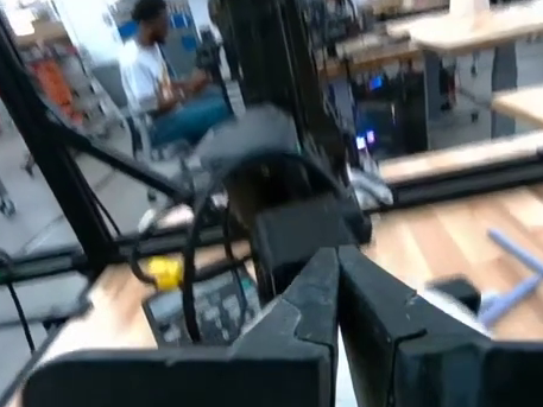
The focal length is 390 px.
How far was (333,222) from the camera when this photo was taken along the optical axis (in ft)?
0.617

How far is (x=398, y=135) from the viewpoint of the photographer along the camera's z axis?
7.753 ft

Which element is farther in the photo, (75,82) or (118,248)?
(75,82)

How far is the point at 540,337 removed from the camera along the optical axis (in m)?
0.302

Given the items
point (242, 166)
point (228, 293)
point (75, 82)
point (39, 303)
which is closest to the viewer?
point (242, 166)

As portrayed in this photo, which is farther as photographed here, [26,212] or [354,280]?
[26,212]

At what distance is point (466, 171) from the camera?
550mm

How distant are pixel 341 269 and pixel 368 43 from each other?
219.5 centimetres

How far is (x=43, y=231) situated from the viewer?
2.804m

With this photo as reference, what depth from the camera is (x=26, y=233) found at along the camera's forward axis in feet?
9.414

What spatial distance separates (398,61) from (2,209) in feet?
10.919

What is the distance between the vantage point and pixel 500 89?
1848 mm

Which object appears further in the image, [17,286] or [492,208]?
[17,286]

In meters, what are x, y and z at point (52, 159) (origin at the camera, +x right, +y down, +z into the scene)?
(-0.286, -0.058, 0.528)

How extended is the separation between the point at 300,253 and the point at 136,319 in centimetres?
35.9

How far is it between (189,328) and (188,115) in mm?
2636

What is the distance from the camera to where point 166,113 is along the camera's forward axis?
9.013 ft

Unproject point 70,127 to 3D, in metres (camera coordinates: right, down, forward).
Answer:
(-0.255, -0.097, 0.513)

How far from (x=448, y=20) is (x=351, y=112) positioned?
0.801 m

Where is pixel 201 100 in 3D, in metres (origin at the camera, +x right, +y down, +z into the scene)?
(-0.494, -0.741, 2.809)

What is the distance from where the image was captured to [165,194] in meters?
0.552

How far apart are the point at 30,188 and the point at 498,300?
4239 mm

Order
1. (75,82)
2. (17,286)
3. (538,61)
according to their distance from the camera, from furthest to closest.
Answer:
(75,82), (538,61), (17,286)
